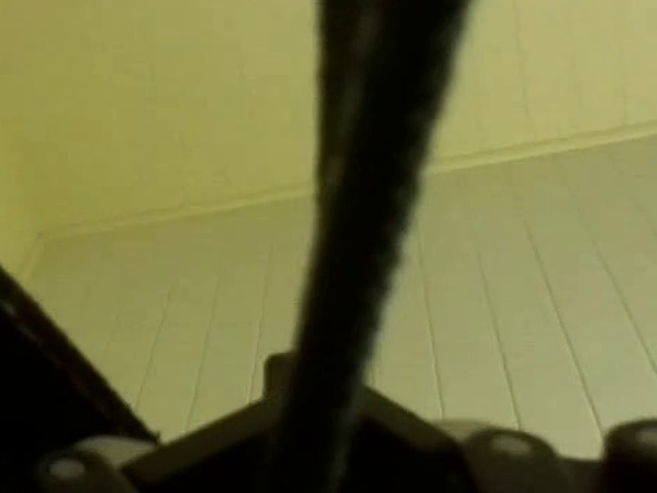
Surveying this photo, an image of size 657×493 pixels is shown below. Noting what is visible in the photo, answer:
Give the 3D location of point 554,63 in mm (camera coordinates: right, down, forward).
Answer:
(373, -311, 1859)

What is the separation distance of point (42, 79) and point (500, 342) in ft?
3.046

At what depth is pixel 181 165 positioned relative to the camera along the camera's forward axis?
1876 mm

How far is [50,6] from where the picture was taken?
1.712 metres

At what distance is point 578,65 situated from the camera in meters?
1.864

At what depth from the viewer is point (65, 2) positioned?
1712 millimetres

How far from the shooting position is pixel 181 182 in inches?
74.59

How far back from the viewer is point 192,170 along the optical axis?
1884mm

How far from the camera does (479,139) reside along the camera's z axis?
1918 millimetres

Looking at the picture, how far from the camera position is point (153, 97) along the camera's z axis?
1.809 meters

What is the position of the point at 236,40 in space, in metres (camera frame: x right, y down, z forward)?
(-0.159, -0.354, 1.767)

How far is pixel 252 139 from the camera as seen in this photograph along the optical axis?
73.28 inches

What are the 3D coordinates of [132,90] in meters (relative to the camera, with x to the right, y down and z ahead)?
(-0.348, -0.280, 1.800)
